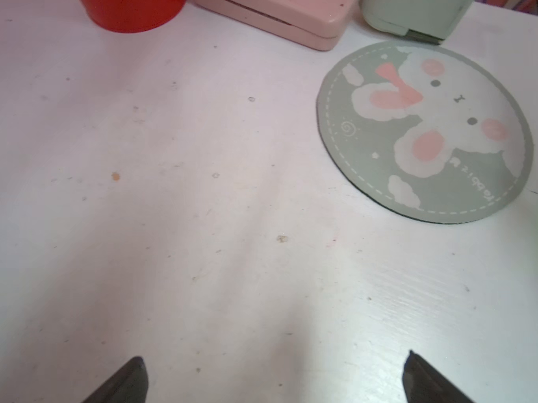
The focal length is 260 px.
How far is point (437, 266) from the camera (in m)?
0.179
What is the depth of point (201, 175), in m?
0.202
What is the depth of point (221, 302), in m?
0.169
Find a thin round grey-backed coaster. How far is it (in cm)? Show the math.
Location: (425, 127)
Endpoints: (320, 90), (528, 173)
Span in the image = sqrt((528 - 320)**2 + (173 - 90)**2) = 224 px
Real span ~ 17.6 cm
Depth = focal length * real span / span in the image = 260 * 17.6 / 224 = 20.4 cm
